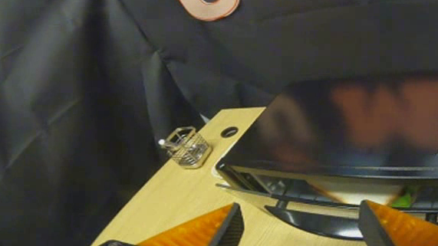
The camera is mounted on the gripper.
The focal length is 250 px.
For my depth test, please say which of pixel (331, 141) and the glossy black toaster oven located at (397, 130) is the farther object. pixel (331, 141)
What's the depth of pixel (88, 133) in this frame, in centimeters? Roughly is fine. approx. 96 centimeters
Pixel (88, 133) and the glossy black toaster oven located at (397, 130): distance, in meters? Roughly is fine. approx. 1.06 meters
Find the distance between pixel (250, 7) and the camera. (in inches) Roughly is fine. approx. 25 inches
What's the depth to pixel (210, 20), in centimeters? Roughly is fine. approx. 77 centimeters
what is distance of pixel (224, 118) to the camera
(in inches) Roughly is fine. approx. 34 inches
